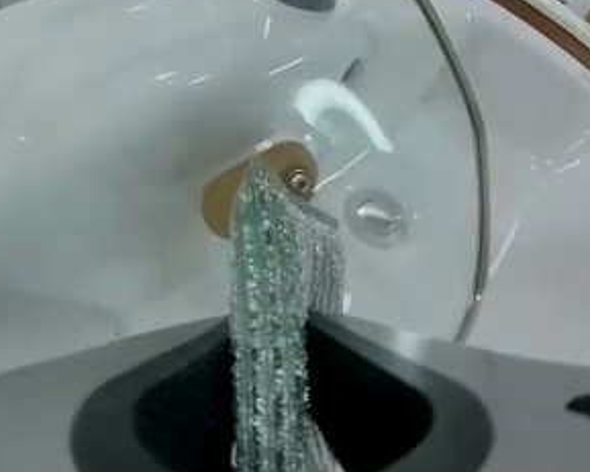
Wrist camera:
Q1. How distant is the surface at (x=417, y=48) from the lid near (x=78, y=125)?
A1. 27.8 cm

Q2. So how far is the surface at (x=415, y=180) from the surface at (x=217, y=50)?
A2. 22.3 cm

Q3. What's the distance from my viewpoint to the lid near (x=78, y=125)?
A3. 9.5 cm

